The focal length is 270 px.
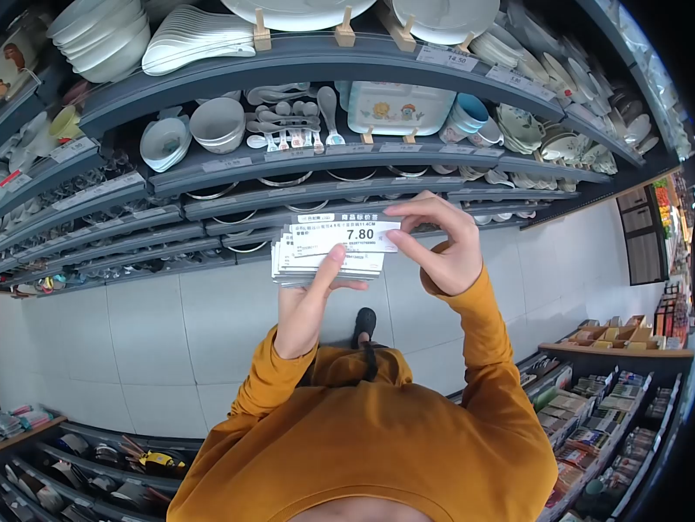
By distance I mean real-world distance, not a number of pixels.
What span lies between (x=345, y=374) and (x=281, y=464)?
0.339 meters

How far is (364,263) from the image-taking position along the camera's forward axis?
265 millimetres

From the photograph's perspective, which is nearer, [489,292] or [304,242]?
[304,242]

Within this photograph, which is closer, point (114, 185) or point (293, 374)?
point (293, 374)

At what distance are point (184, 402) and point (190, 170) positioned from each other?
1493 mm

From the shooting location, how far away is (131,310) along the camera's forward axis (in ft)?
4.024

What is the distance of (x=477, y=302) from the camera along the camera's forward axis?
258mm

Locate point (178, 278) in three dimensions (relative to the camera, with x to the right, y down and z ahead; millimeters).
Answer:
(-975, 102, 1322)

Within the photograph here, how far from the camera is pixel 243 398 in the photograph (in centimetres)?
33.0

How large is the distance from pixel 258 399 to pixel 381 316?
127.3 centimetres

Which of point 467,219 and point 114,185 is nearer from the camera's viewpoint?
point 467,219

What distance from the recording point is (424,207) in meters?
0.221

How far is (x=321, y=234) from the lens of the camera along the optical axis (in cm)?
24.1

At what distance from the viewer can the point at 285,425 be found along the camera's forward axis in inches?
11.29

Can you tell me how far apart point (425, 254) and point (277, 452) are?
255mm

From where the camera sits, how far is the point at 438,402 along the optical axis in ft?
1.040

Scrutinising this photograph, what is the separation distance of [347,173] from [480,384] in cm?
61.7

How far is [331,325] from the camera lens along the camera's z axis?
1437mm

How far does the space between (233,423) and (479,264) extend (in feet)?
1.249

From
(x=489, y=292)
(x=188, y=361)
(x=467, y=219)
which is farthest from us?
(x=188, y=361)

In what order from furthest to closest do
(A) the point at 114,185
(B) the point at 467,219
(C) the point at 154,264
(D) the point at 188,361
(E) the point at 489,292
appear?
(D) the point at 188,361 → (C) the point at 154,264 → (A) the point at 114,185 → (E) the point at 489,292 → (B) the point at 467,219

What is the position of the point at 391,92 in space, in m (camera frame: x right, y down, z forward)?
(0.097, -0.324, 0.439)

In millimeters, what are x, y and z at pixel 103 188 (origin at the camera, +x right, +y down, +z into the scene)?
(-504, -161, 367)
